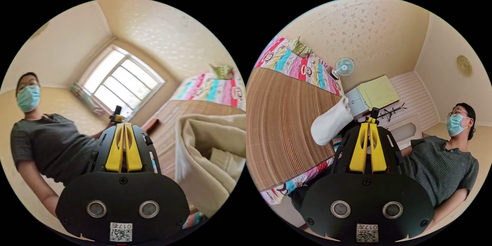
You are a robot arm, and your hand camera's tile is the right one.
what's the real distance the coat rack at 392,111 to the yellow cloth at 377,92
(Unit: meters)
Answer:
About 0.744 meters.
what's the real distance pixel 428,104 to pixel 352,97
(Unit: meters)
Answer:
About 2.665 meters.
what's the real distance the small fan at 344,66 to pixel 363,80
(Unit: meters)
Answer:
About 1.073 meters.
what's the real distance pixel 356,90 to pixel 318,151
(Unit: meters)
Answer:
About 2.062 meters.
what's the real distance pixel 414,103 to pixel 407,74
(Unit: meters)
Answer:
About 1.107 meters.
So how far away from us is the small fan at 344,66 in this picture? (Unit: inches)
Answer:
It's 37.5 inches away.
